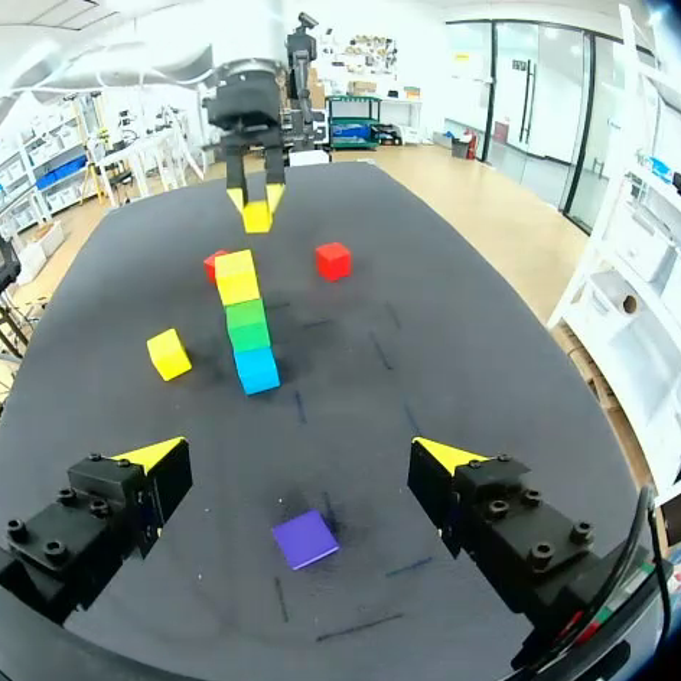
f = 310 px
**Question:** Starting at the middle of the photo, does the path to the yellow cube @ [168, 354] head away from or towards the left border?
[A] away from
[B] towards
**Answer:** B

**Question:** If someone meant to list the purple cube @ [306, 540] and the yellow cube @ [168, 354] from right to left but mistakenly went left to right, which would they name first, the yellow cube @ [168, 354] or the purple cube @ [306, 540]?
[A] the yellow cube
[B] the purple cube
**Answer:** A

**Question:** If the gripper traveled in a straight line from the camera to each object, which trip would be longer, the blue cube @ [258, 371] or the purple cube @ [306, 540]?
[A] the purple cube
[B] the blue cube
**Answer:** B

**Question:** If the only one of the red cube @ [335, 263] and the purple cube @ [306, 540] left unmoved is the one nearest the lens, is the purple cube @ [306, 540] left unmoved?
[A] yes
[B] no
**Answer:** A

